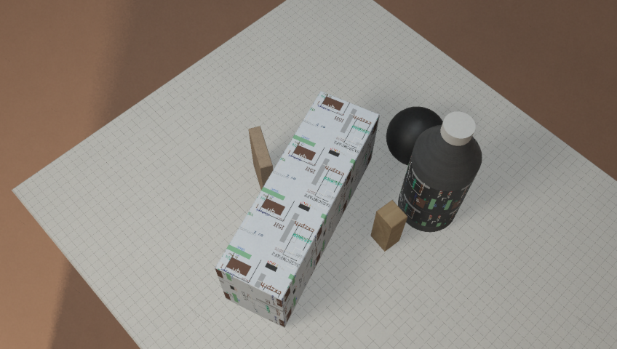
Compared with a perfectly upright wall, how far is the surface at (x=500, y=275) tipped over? 90°
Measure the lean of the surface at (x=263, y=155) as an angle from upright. 90°
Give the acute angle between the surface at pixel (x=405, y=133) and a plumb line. 51°
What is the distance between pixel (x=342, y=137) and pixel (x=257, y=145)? 92 mm
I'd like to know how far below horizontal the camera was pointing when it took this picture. 61°
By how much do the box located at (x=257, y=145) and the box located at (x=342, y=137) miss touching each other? 8 mm
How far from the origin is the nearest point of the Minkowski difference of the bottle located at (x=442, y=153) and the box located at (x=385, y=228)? 22 mm
